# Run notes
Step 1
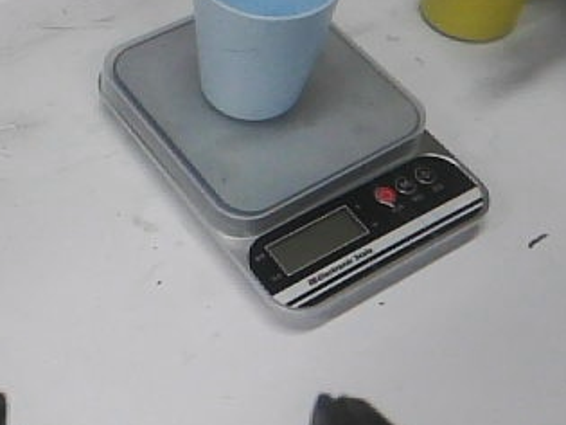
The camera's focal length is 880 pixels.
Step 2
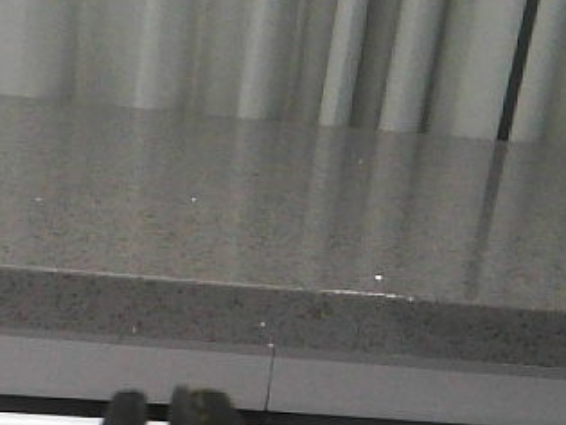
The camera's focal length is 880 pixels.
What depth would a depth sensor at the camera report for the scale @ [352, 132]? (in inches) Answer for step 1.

19.4

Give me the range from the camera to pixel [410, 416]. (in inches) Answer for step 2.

22.9

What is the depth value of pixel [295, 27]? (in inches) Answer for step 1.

16.7

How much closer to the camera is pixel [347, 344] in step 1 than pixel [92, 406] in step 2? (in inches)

3.5

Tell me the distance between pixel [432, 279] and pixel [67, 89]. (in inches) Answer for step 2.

26.8

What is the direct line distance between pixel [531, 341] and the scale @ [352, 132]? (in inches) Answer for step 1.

5.6

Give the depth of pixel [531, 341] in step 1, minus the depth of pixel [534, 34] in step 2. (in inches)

-28.2

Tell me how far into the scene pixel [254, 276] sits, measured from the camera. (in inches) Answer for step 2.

21.4

